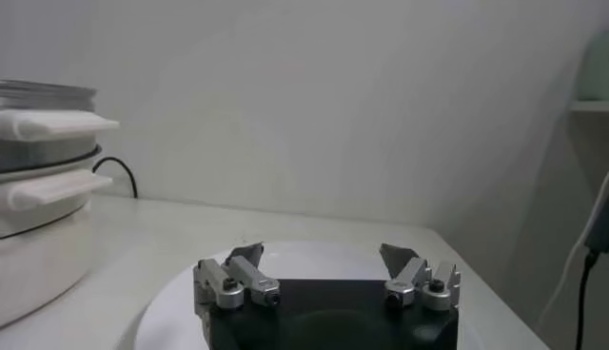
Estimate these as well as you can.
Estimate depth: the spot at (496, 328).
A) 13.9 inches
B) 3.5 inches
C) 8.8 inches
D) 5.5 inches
A) 13.9 inches

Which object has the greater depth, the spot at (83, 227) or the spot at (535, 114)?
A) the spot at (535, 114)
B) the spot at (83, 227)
A) the spot at (535, 114)

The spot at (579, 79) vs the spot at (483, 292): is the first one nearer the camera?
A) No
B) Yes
A) No

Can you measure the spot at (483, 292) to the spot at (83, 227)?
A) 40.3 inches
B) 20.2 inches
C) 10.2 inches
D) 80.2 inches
B) 20.2 inches

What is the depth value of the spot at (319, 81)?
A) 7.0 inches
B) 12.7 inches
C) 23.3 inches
C) 23.3 inches

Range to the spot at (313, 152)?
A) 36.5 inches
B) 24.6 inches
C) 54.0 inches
B) 24.6 inches

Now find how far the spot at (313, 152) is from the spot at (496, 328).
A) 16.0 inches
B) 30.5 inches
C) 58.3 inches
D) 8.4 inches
A) 16.0 inches

